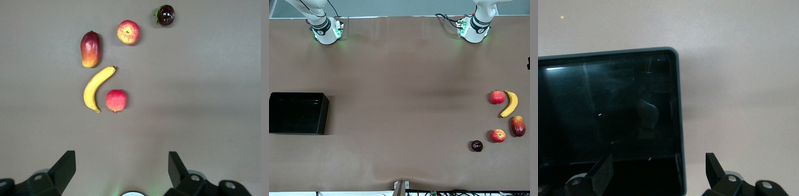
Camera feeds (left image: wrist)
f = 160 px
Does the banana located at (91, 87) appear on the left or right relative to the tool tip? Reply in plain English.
That's left.
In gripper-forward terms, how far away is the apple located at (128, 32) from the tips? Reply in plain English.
About 14.3 inches, forward only.
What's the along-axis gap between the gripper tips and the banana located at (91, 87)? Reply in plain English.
16.4 inches ahead.
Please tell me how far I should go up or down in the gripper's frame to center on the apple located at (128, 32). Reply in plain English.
A correction of 9.7 inches up.
